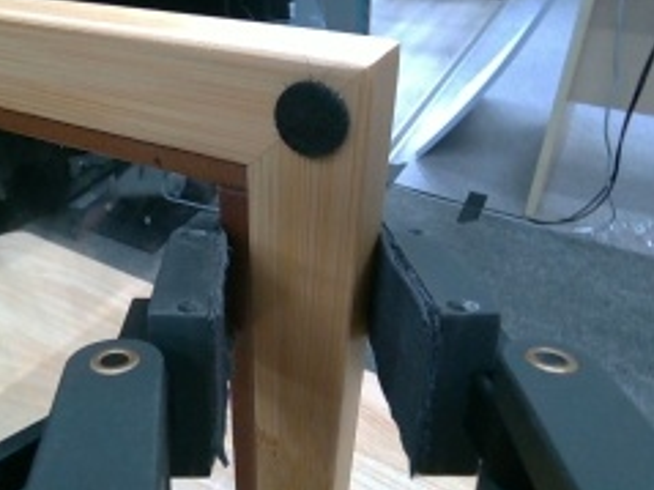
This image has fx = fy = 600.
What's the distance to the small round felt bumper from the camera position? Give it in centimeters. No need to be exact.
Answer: 8
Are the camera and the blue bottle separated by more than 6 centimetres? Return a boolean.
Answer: no blue bottle visible
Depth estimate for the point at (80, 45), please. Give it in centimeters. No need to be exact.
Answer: 9
